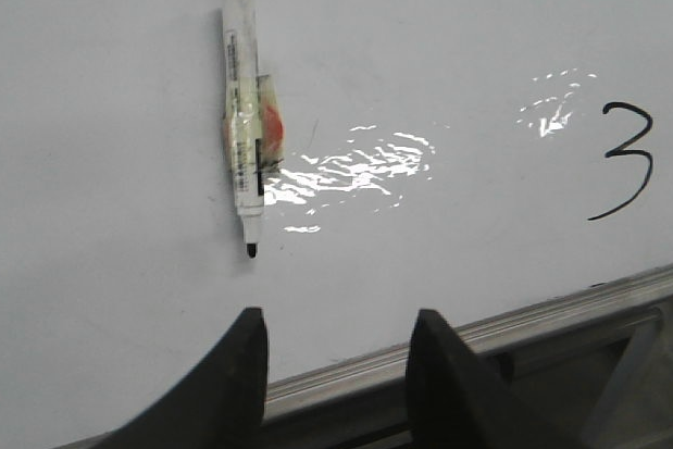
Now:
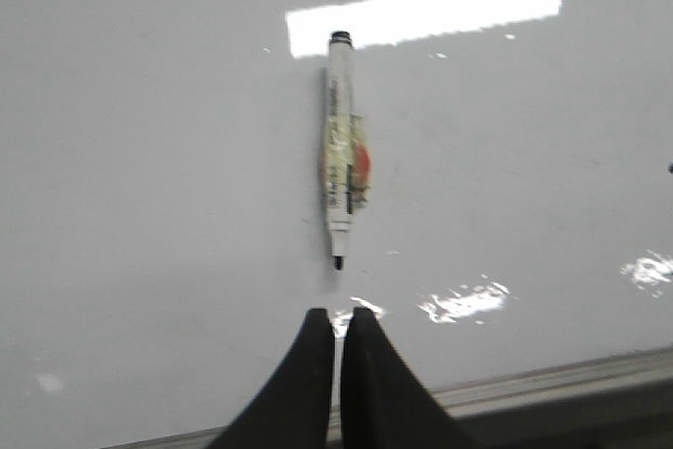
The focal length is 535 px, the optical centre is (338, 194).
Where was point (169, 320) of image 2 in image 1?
[61, 325]
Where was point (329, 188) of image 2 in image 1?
[236, 168]
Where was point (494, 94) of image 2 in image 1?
[420, 34]
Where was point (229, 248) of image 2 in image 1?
[124, 238]
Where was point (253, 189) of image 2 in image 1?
[145, 167]
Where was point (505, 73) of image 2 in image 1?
[432, 8]
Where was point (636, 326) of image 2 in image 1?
[557, 275]
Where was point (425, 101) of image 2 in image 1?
[343, 47]
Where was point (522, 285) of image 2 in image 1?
[449, 246]
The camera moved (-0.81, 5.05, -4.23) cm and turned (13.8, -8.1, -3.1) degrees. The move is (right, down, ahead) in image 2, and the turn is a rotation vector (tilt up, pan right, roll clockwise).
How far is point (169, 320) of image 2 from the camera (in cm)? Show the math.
In image 1: (61, 325)
Lens distortion: small
Corrected for the turn = (61, 325) rotated by (-13.8, 8.1, 3.1) degrees = (122, 445)
Parallax in y = 445 - 320 = 125 px
Pixels from centre = 445 - 194 = 251 px
Depth = (focal length × move down - pixels from centre × move ahead) / parallax = (535 × 5.05 - 251 × (-4.23)) / 125 = (2701.75 - (-1061.73)) / 125 = 3763.48 / 125 = 30.1 cm
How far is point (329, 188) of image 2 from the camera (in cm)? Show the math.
In image 1: (236, 168)
Lens distortion: small
Corrected for the turn = (236, 168) rotated by (-13.8, 8.1, 3.1) degrees = (310, 294)
Parallax in y = 294 - 188 = 106 px
Pixels from centre = 294 - 194 = 100 px
Depth = (focal length × move down - pixels from centre × move ahead) / parallax = (535 × 5.05 - 100 × (-4.23)) / 106 = (2701.75 - (-423)) / 106 = 3124.75 / 106 = 29.5 cm
